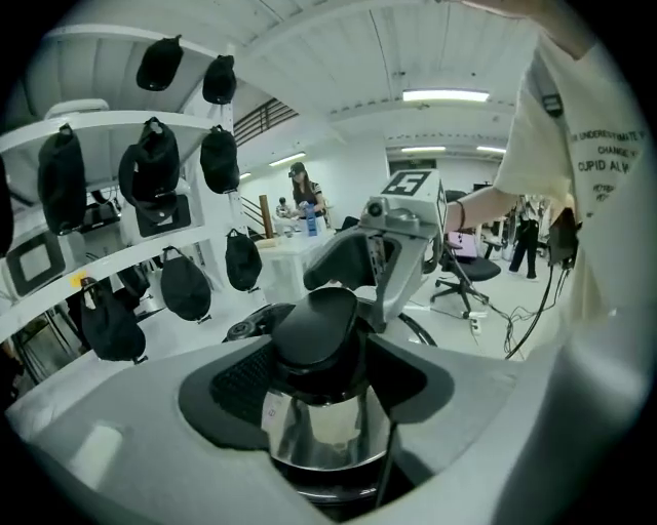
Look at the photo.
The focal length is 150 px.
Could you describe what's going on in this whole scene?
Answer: This is a wide fisheye view of a bright, white-walled workspace, with a grey device and a shiny metal part in the foreground. Black bags or covers hang from a white rack on the left, and someone in a light shirt with printed text stands close by on the right. Further back are a person in a dark cap, a white table and an office chair.
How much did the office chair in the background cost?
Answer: The photo can't tell us that.
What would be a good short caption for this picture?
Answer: Fisheye view of a busy white workshop
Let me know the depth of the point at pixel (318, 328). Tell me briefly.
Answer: About 0.10 m.
